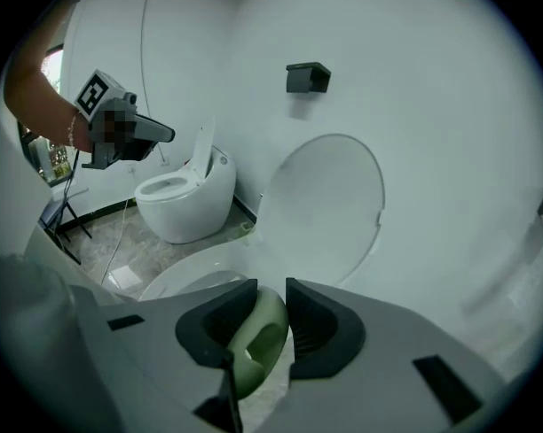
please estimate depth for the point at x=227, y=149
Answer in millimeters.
roughly 1184 millimeters

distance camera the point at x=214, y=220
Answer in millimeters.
roughly 905 millimeters

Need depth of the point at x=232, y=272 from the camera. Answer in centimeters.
roughly 41.5 centimeters

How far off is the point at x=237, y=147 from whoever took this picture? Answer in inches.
roughly 41.3 inches

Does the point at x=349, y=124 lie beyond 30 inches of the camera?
no

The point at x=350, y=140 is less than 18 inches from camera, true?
yes

